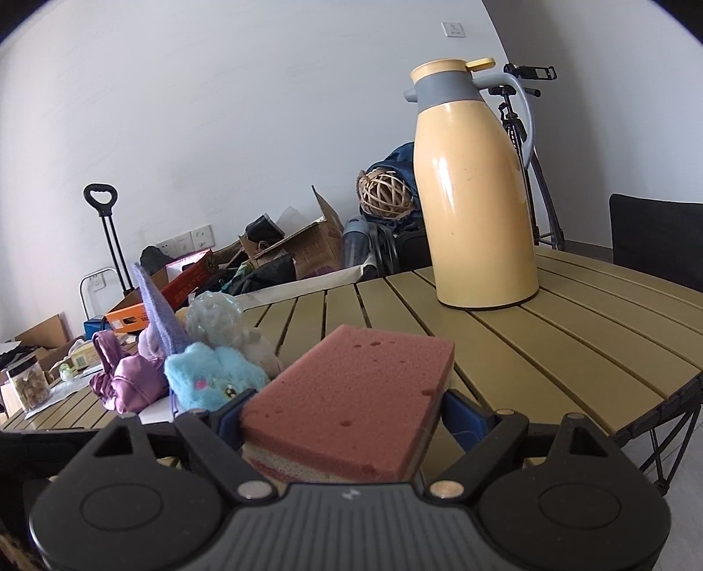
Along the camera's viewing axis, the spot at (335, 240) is 0.857 m out.
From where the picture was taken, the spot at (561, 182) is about 1.616 m away.
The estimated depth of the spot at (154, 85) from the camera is 0.931 m.
